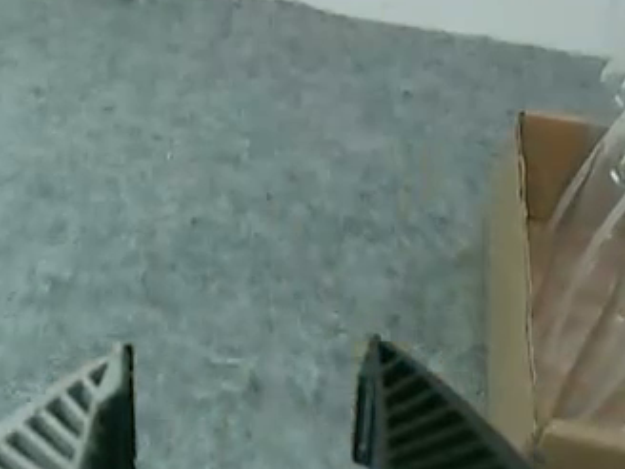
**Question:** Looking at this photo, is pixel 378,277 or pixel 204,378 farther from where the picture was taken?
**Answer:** Pixel 378,277

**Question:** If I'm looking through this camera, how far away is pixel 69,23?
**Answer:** 510 mm

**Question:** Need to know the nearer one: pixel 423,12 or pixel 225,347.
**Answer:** Pixel 225,347

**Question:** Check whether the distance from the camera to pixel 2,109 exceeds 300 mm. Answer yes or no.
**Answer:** Yes

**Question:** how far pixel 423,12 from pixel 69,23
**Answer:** 229 mm

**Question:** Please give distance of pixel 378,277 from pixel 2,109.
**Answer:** 216 mm

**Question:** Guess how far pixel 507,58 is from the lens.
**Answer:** 522 mm

